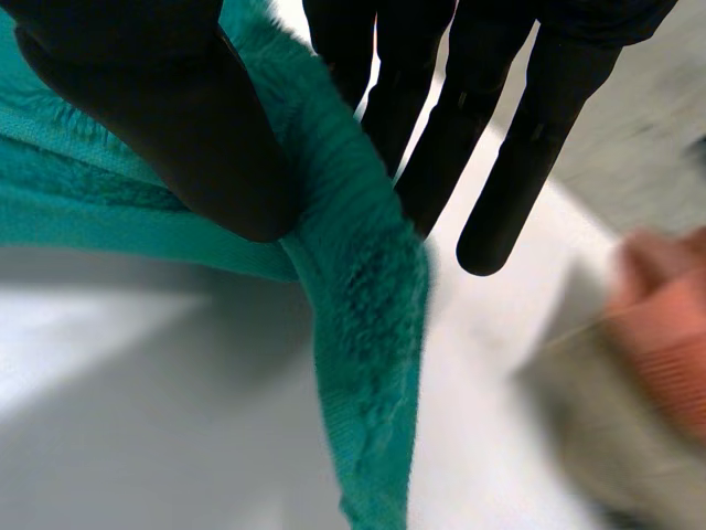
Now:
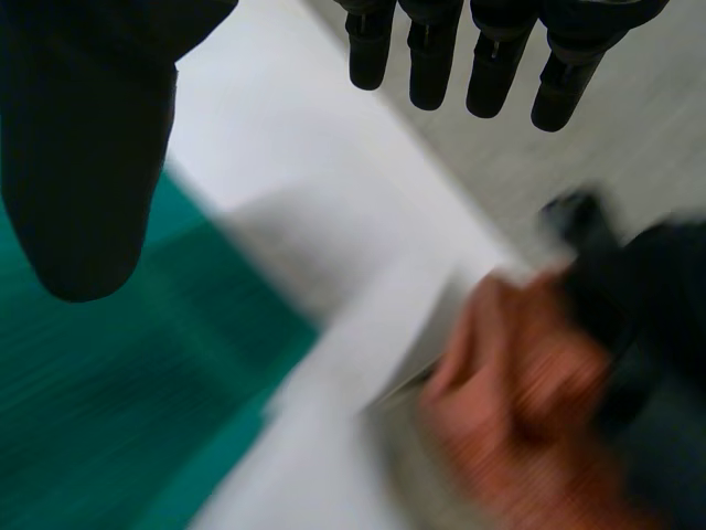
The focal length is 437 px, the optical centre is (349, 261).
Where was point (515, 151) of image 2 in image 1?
[609, 144]
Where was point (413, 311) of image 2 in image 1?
[527, 296]
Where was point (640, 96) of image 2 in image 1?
out of view
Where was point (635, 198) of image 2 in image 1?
out of view
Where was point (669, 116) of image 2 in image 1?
out of view
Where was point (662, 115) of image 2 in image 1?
out of view
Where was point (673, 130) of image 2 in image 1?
out of view
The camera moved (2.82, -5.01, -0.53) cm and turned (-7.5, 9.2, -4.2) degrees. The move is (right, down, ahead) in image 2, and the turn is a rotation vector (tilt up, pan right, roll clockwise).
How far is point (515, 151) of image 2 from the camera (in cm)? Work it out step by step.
In image 1: (609, 144)
Lens distortion: small
Without the rotation = (609, 144) rotated by (7.5, -9.2, 4.2) degrees = (539, 109)
Disparity in y = 109 - 151 = -42 px
Pixels from centre = 109 - 261 = -152 px
Depth = (focal length * move down - pixels from centre * move ahead) / disparity = (437 * (-5.01) - (-152) * (-0.53)) / (-42) = (-2189.37 - 80.56) / (-42) = -2269.93 / (-42) = 54.0 cm
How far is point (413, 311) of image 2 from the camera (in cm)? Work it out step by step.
In image 1: (527, 296)
Lens distortion: small
Without the rotation = (527, 296) rotated by (7.5, -9.2, 4.2) degrees = (448, 248)
Disparity in y = 248 - 311 = -63 px
Pixels from centre = 248 - 261 = -13 px
Depth = (focal length * move down - pixels from centre * move ahead) / disparity = (437 * (-5.01) - (-13) * (-0.53)) / (-63) = (-2189.37 - 6.89) / (-63) = -2196.26 / (-63) = 34.9 cm
